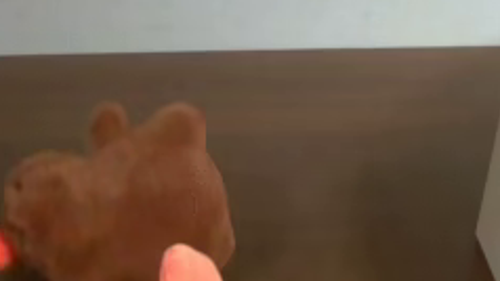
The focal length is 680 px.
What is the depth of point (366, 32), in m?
0.633
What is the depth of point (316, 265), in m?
0.375
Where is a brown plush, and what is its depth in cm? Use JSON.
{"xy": [127, 200], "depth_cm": 32.4}
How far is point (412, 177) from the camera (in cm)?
45.3
